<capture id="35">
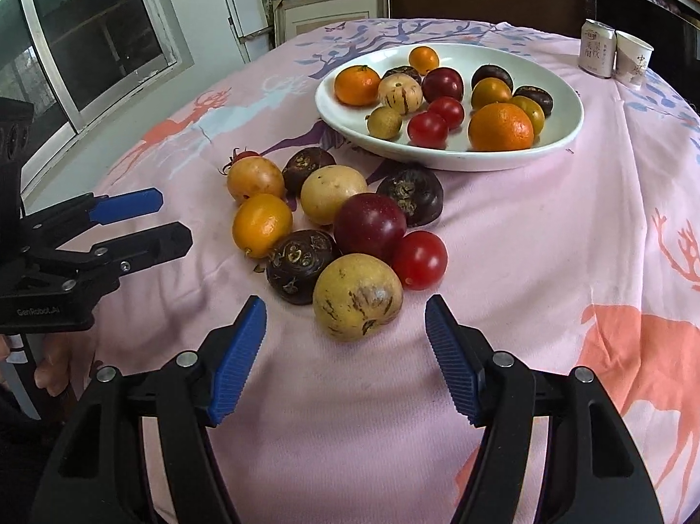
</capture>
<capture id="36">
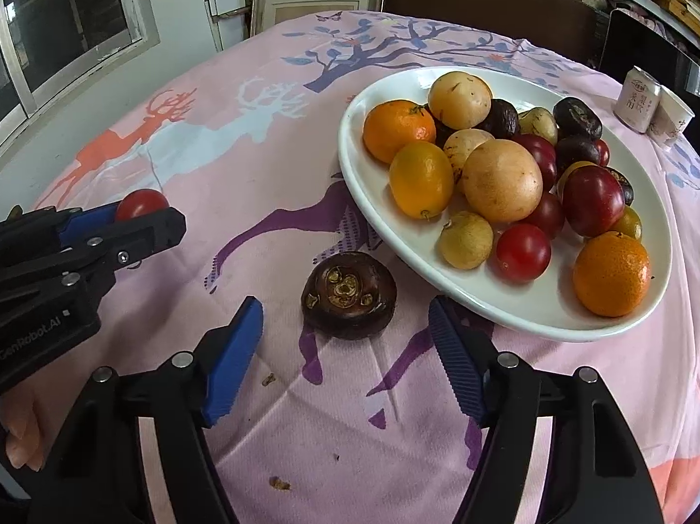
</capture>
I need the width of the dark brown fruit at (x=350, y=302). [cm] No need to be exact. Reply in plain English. About 4 cm, judging by the image.
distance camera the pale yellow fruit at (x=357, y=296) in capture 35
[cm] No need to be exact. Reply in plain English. 12 cm from the camera.
